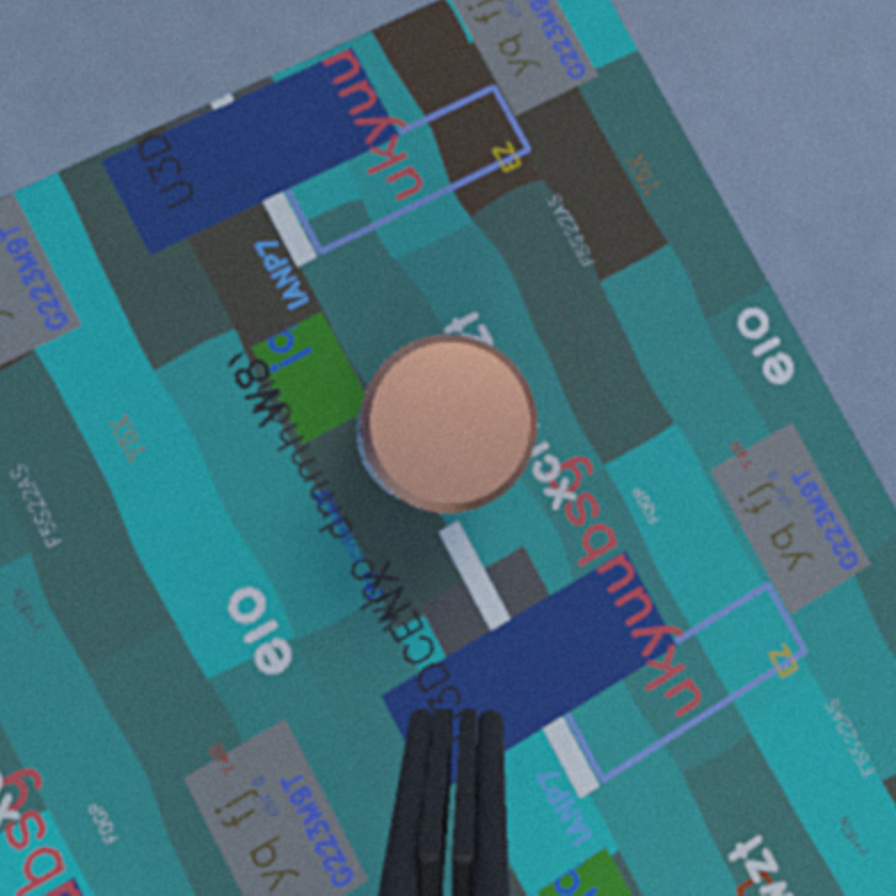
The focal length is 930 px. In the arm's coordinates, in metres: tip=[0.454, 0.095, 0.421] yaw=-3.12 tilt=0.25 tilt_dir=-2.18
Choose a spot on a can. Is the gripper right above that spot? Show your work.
Can: at (446, 424)
Going straight down, the gripper lands at: (371, 536)
Offset right in the picture ~ 0.026 m
Offset up in the picture ~ 0.053 m
Picture right, in the arm's axes = (cos(yaw), sin(yaw)) = (cos(-3.12), sin(-3.12)) = (-1.000, -0.022)
Picture up, in the arm's axes = (-sin(yaw), cos(yaw)) = (0.022, -1.000)
Move = offset right * picture right + offset up * picture up = 0.026 * (-1.000, -0.022) + 0.053 * (0.022, -1.000) = (-0.025, -0.054) m
New position = tip + move = (0.454, 0.095) + (-0.025, -0.054) = (0.429, 0.041) m
Length of the move = sqrt((-0.025)**2 + (-0.054)**2) = 0.060 m
Lined up (within 0.02 m)? 0.060 >= 0.02, so no
